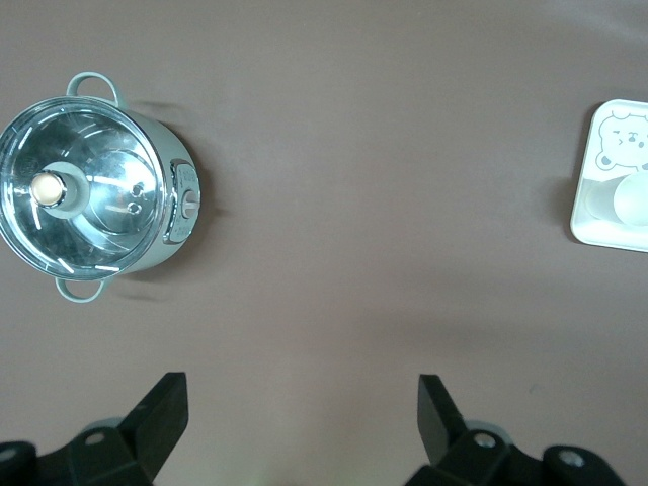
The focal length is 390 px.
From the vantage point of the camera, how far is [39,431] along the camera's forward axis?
696 mm

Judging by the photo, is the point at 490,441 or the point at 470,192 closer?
the point at 490,441

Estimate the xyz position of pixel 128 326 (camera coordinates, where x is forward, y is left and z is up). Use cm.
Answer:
(67.0, 34.2, -13.6)

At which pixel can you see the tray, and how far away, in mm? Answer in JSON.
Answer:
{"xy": [591, 218], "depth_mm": 608}

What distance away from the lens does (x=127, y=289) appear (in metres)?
0.663

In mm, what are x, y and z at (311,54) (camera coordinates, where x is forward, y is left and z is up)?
(609, 25, 301)

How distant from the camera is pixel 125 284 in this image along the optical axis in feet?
2.172

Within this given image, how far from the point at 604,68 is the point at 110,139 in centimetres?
74.8

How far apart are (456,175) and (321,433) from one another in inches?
19.19

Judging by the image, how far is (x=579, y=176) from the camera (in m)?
0.608

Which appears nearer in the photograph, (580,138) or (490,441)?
(490,441)

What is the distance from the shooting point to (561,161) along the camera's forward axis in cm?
60.9

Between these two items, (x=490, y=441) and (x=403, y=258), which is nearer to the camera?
(x=490, y=441)

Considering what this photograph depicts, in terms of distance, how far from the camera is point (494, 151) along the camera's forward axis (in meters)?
0.612

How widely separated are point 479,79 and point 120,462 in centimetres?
65.8

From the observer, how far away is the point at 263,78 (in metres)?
0.616

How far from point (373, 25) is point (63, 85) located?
1.661 ft

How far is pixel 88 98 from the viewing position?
496mm
